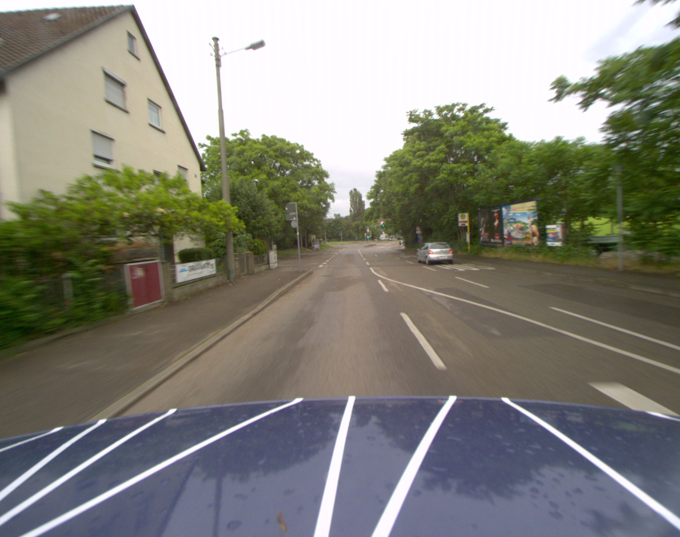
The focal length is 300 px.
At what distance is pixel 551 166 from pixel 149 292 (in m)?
15.1

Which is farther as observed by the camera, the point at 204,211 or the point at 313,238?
the point at 313,238

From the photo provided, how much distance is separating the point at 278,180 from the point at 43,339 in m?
29.8

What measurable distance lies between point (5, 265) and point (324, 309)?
5.88 metres

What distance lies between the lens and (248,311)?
306 inches

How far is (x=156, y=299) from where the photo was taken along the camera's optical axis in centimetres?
819

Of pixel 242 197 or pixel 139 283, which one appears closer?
pixel 139 283

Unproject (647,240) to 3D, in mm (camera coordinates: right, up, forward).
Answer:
(10353, 934, 9524)

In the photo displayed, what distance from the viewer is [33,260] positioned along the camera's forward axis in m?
5.62

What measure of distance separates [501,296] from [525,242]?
9711mm

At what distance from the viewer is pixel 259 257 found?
17.5 m

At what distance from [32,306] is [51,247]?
143 cm

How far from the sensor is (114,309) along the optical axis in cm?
696

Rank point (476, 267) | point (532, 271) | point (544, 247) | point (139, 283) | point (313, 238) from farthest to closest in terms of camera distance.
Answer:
point (313, 238), point (476, 267), point (544, 247), point (532, 271), point (139, 283)

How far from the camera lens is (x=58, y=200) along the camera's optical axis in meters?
8.94

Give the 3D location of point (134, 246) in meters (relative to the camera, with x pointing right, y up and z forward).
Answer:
(-5.22, 0.60, 7.86)

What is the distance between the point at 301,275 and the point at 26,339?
10187 millimetres

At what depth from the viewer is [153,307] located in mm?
8126

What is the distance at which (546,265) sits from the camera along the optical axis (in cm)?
1403

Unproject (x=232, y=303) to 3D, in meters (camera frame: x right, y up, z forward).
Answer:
(-3.02, -0.97, 8.72)

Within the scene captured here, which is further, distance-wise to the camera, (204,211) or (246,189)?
(246,189)

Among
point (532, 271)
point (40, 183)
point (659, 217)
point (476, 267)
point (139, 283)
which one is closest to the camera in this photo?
point (139, 283)

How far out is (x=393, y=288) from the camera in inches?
435
